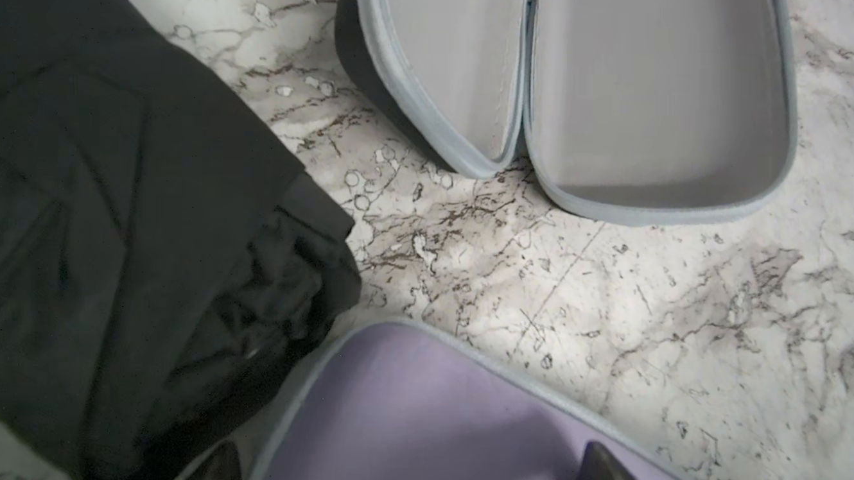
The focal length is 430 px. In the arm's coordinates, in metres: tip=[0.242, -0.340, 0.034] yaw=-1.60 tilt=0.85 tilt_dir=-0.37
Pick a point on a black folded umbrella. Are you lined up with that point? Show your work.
Black folded umbrella: at (38, 162)
Spot straight below the gripper: (366, 446)
Offset right in the image ≈ -0.071 m
Offset up in the image ≈ 0.049 m
Image right, in the arm's axes = (cos(yaw), sin(yaw)) = (cos(-1.60), sin(-1.60)) = (-0.029, -1.000)
Image up, in the arm's axes = (-sin(yaw), cos(yaw)) = (1.000, -0.029)
Move = offset right · image right + offset up · image up = -0.071 · (-0.029, -1.000) + 0.049 · (1.000, -0.029) = (0.051, 0.070) m
Goal = tip + move = (0.242, -0.340) + (0.051, 0.070) = (0.293, -0.270) m
Distance to move = √(0.051² + 0.070²) = 0.087 m
Lined up (within 0.02 m)? 0.087 ≥ 0.02, so no
